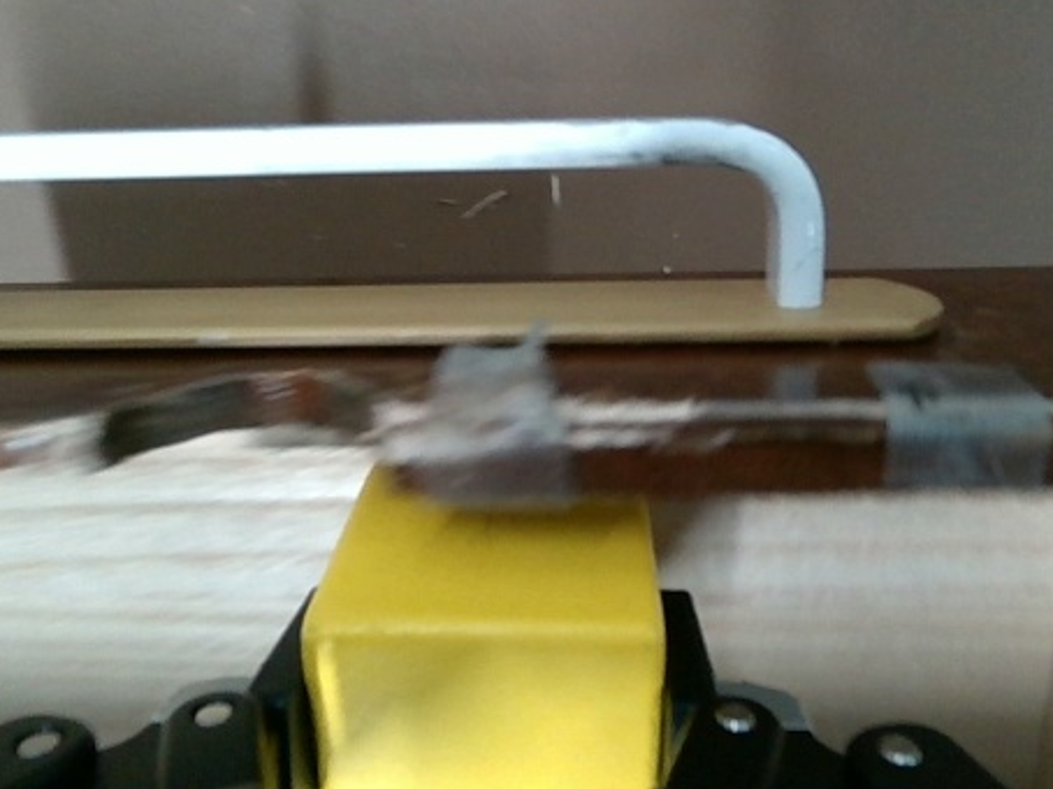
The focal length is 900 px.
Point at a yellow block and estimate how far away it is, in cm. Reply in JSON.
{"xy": [488, 692], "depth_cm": 12.1}
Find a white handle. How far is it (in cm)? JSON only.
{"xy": [316, 154], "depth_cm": 13.8}
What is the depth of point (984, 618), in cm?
20.0
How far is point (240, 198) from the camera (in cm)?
30.2
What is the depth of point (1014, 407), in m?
0.11
